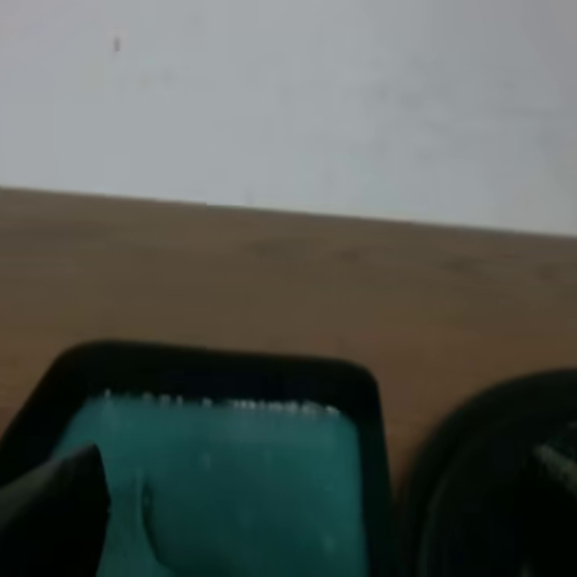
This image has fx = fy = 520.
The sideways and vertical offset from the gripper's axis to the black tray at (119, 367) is 11.6 centimeters left and 10.8 centimeters down.
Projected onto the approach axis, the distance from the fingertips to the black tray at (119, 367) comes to 18.9 centimeters.
